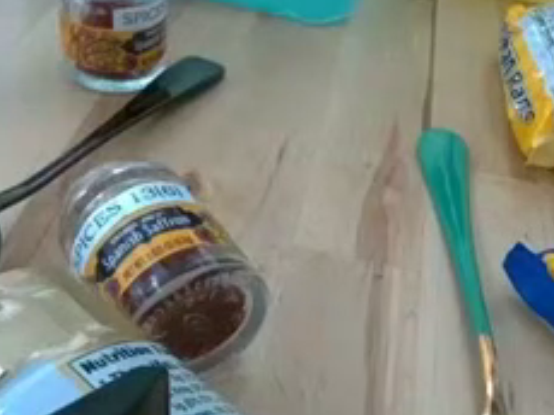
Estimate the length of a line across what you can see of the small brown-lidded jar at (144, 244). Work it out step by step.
Actual size ~ 6.3 cm
Opposite edges: (79, 178), (244, 344)
Size in the image = sqrt((244 - 79)**2 + (344 - 178)**2) = 234 px
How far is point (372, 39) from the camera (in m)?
0.372
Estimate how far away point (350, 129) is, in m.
0.314
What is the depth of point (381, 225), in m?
0.274
